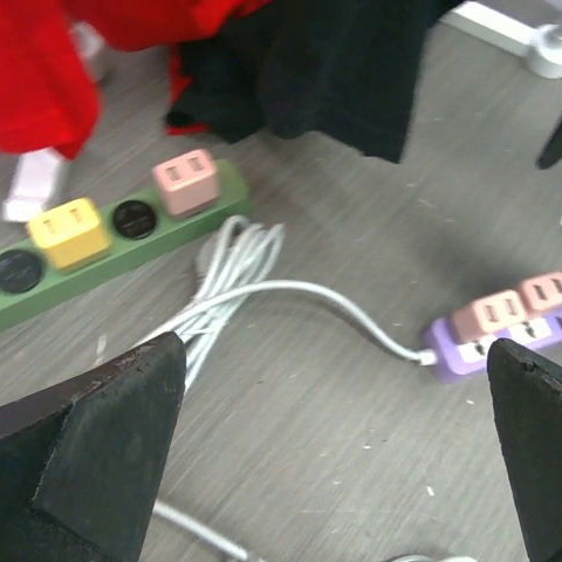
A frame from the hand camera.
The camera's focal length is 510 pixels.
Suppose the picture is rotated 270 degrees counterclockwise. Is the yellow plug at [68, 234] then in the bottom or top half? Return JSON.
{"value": "top"}
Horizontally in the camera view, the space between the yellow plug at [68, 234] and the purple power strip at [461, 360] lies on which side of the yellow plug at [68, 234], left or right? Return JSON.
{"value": "right"}
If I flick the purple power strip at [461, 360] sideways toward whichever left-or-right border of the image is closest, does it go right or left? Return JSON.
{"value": "right"}
